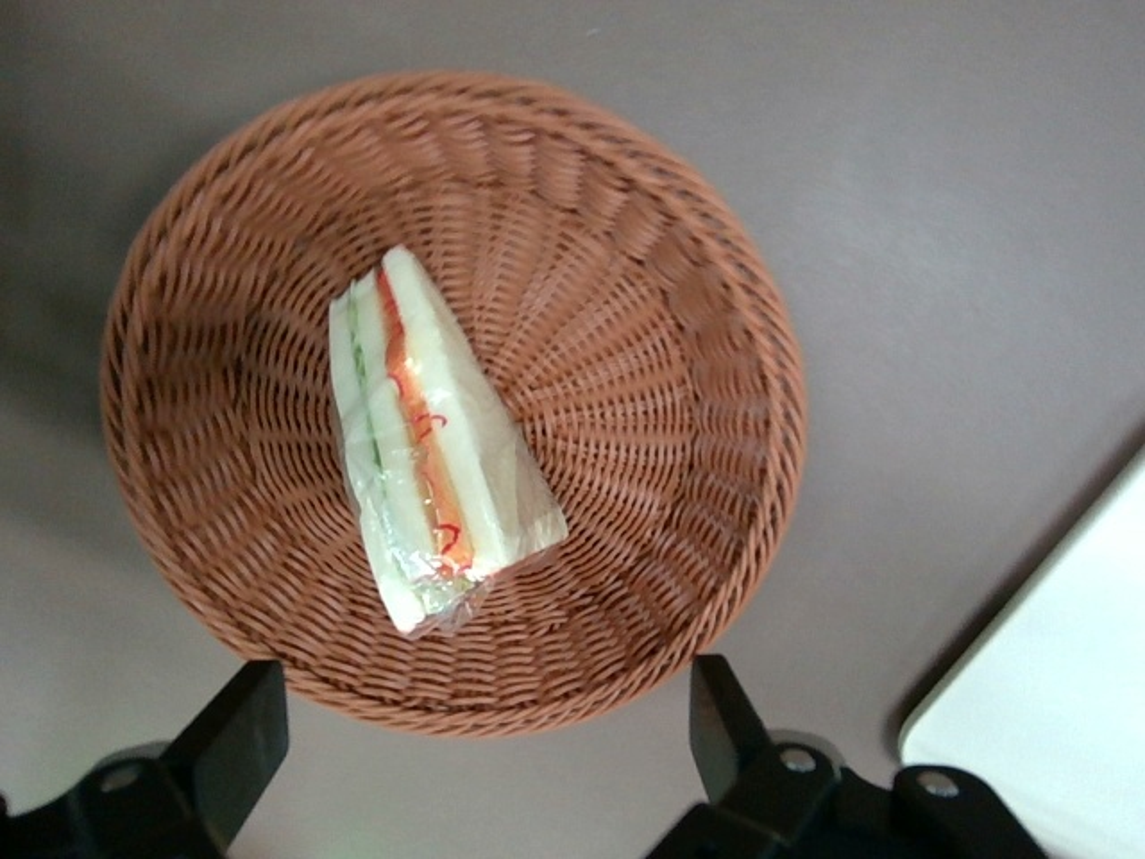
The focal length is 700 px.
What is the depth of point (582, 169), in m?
0.268
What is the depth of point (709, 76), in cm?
29.4
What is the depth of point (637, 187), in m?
0.262
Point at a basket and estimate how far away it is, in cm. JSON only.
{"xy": [716, 342], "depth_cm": 29.6}
